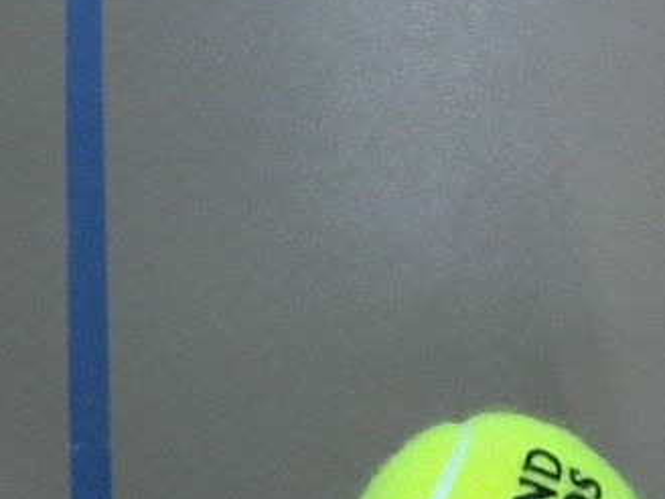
point (177,37) distance from lens: 27.8cm
straight-line distance point (274,209) to point (187,313): 3.6cm
point (177,37) to point (404,171) straight line: 7.7cm
distance from camera to point (440,37): 27.5cm
